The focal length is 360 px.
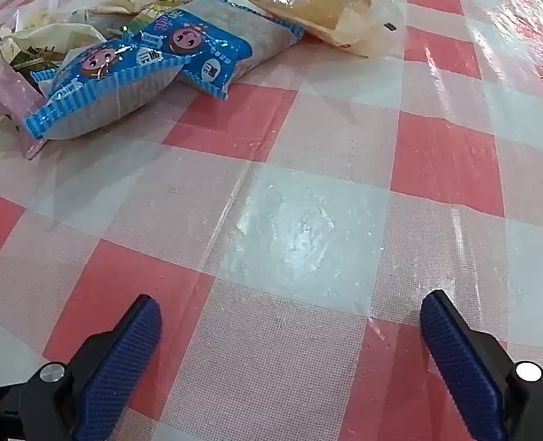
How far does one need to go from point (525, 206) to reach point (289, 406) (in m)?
0.14

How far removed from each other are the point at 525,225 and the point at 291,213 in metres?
0.11

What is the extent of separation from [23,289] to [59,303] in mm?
23

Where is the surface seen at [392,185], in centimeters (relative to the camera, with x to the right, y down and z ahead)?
(5.3, -1.5, 15.1)

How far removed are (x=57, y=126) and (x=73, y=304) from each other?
0.277ft

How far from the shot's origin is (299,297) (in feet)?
0.41

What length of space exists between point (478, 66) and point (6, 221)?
1.016ft

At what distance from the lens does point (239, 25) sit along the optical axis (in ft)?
0.62

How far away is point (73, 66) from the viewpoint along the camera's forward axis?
14.4cm

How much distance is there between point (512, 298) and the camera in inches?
4.59

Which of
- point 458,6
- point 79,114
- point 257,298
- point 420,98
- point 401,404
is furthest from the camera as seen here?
point 458,6

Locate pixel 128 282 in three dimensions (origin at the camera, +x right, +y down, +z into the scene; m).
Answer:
(-0.056, 0.025, 0.132)

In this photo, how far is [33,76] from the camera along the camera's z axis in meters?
0.16

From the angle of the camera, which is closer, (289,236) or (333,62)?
(289,236)

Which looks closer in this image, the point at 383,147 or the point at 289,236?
the point at 289,236

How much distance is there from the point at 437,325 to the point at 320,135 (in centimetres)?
10.6

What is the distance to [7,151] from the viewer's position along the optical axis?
18.2cm

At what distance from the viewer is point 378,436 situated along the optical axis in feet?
0.32

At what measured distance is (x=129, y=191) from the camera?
157mm

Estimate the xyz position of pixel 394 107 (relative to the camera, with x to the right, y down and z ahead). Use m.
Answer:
(0.066, -0.061, 0.181)

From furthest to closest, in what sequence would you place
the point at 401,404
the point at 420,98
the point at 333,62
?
the point at 333,62, the point at 420,98, the point at 401,404

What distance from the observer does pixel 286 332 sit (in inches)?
4.67

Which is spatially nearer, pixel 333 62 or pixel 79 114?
pixel 79 114
